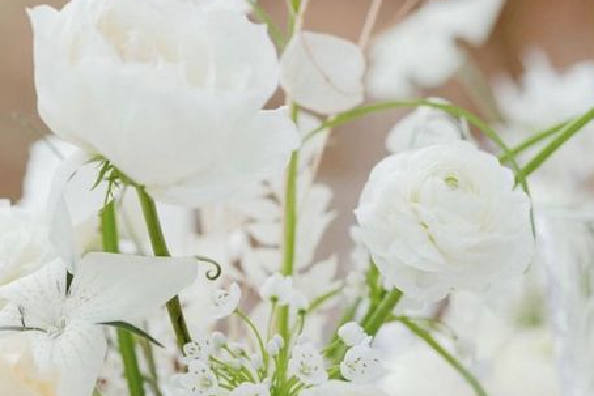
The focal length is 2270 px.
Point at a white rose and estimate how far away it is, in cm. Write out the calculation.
Pixel: (161, 92)
Edges: (30, 18), (287, 154)
Size in the image = sqrt((287 - 30)**2 + (154 - 18)**2) = 291 px
Physical size ~ 8.5 cm
Depth = focal length * physical size / size in the image = 2270 * 8.5 / 291 = 66.3 cm
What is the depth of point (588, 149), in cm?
124.3
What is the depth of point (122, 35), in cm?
67.2
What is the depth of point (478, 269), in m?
0.703
